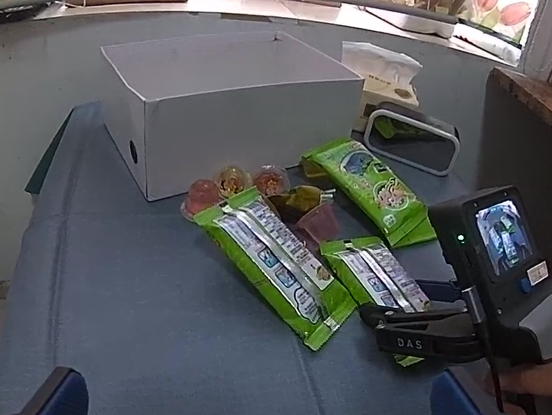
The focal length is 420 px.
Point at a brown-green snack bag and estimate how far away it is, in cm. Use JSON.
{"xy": [396, 210], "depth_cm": 43.8}
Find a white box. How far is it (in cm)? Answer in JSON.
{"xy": [188, 105], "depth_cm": 38.5}
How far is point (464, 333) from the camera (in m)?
0.24
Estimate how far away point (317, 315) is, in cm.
34.4
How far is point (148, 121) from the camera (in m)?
0.37
